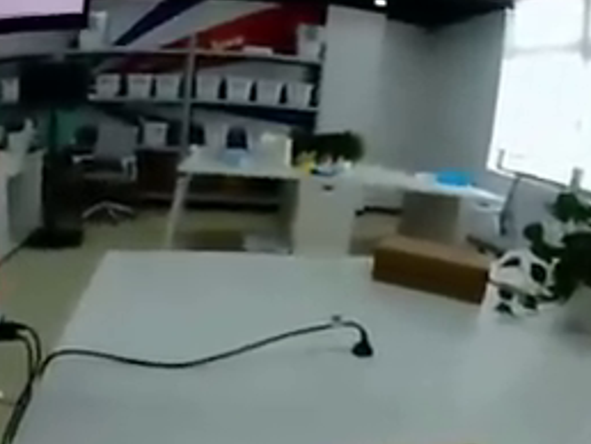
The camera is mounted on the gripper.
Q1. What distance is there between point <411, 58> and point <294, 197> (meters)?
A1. 3.72 m

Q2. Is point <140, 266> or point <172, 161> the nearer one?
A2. point <140, 266>

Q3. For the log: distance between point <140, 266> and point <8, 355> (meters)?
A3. 1.54 m

